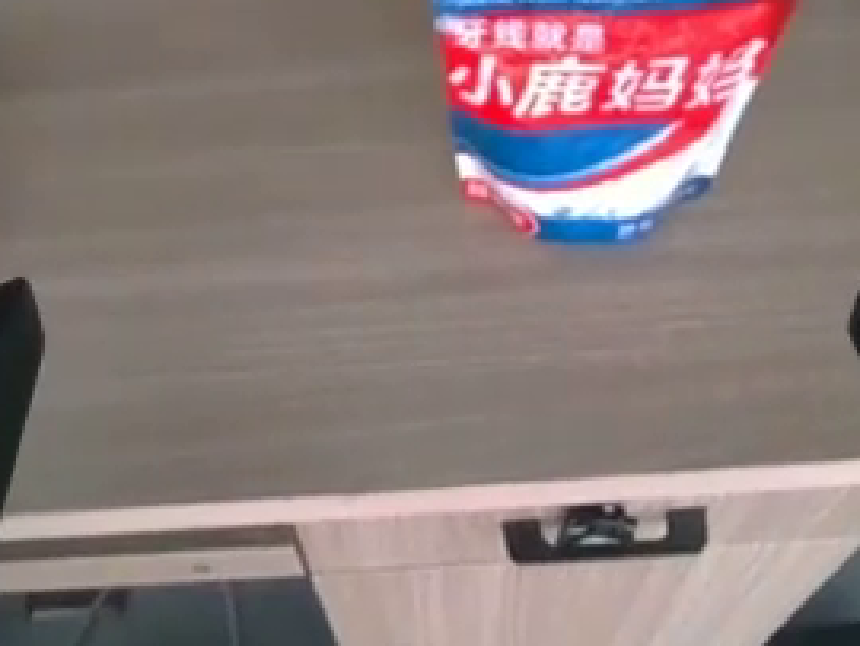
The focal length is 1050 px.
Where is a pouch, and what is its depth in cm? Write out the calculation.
Pixel: (609, 55)
Edges: (443, 79), (775, 45)
Apparent size = sqrt((775 - 443)^2 + (79 - 45)^2) = 334 px
Physical size ≈ 14.2 cm
Depth = focal length * physical size / apparent size = 1050 * 14.2 / 334 = 44.6 cm
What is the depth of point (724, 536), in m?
0.59
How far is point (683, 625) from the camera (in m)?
0.75
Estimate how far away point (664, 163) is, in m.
0.49
